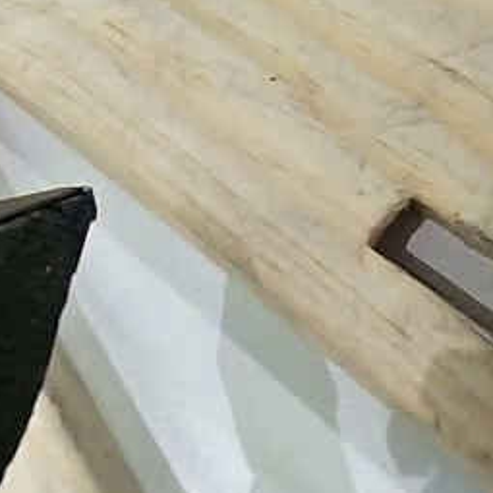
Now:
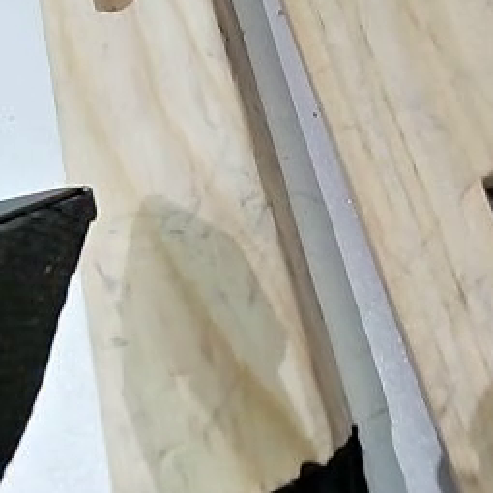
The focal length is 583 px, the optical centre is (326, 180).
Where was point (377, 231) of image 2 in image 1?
moved
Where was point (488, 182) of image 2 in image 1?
moved
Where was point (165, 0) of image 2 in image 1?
out of view
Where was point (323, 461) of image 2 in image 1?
out of view
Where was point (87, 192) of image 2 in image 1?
on the gripper
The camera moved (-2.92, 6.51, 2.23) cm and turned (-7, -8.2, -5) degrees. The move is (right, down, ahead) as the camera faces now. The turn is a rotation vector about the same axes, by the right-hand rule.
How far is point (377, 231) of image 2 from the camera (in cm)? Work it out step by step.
Same point in image 1: it moved, so can't triangulate
Estimated depth ≈ 9.7 cm
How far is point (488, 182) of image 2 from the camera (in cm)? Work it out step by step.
Same point in image 1: it moved, so can't triangulate
Estimated depth ≈ 9.5 cm
